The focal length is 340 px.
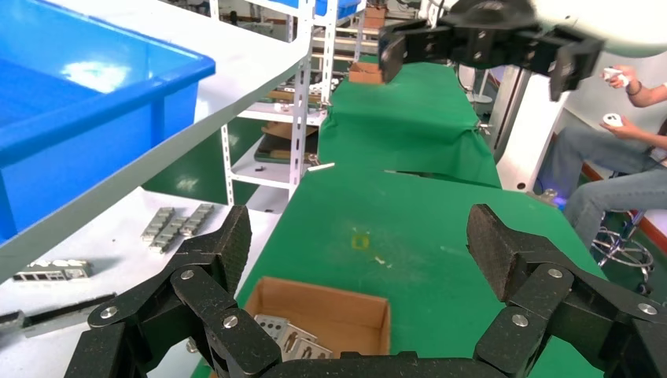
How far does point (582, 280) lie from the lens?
10.2cm

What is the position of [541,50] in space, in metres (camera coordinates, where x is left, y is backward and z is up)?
(-0.142, -0.232, 0.097)

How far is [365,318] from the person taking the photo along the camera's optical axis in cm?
46.1

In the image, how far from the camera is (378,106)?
52.14 inches

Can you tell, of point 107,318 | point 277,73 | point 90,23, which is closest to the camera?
point 107,318

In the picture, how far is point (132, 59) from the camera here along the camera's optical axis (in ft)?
1.07

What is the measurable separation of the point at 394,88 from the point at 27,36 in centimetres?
139.0

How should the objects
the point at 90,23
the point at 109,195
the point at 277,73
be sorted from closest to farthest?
the point at 109,195 → the point at 90,23 → the point at 277,73

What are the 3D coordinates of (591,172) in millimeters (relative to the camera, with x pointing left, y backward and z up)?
(-2150, -2840, 178)

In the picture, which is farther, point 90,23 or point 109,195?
point 90,23

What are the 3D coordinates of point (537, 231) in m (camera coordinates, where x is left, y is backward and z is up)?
(-0.420, -0.703, -0.078)

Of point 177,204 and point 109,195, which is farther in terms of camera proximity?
point 177,204

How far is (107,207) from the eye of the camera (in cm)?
23.6

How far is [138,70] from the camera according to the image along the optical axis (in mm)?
332

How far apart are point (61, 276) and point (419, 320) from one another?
0.66m

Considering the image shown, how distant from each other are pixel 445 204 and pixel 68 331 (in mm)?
740

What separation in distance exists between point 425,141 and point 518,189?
2.964 feet

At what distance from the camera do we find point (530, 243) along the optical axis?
0.12 metres

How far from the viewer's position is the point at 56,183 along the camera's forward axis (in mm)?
191

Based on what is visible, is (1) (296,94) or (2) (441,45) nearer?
(2) (441,45)

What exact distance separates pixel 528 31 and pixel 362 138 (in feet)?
3.50

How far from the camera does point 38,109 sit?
29.7 centimetres

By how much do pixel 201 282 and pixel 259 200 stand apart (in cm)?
195.9
